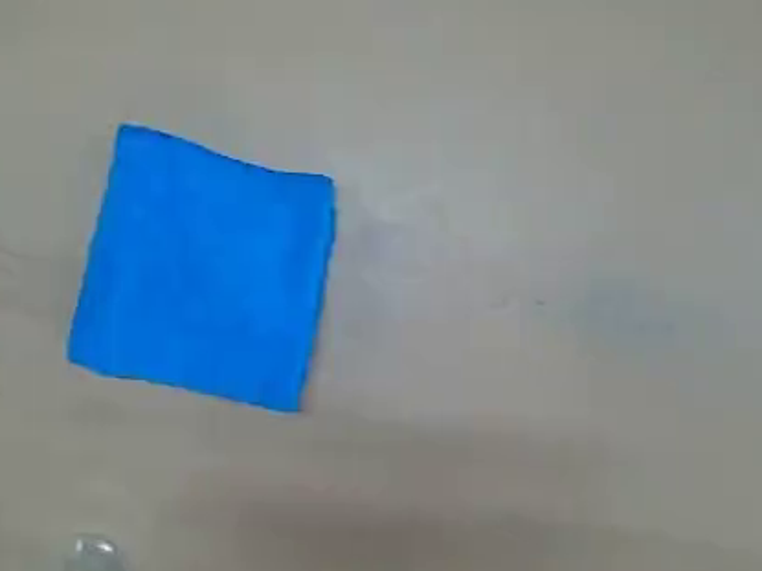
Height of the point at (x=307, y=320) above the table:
3.1 centimeters
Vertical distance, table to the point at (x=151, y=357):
3.0 centimeters
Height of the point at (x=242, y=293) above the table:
3.1 centimeters
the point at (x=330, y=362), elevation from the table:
0.0 centimeters
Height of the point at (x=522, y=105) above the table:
0.0 centimeters
